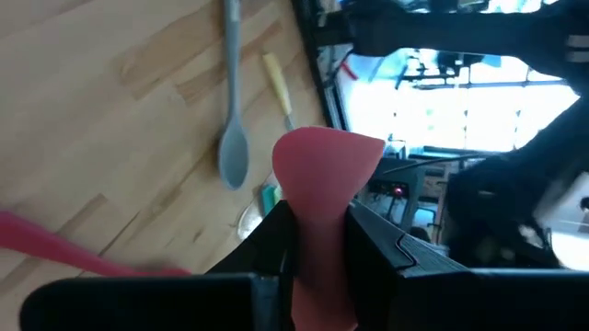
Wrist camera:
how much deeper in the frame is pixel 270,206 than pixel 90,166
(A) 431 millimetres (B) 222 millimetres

B

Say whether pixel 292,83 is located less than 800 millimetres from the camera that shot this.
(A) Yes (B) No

A

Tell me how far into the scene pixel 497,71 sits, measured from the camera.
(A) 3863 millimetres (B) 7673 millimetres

A

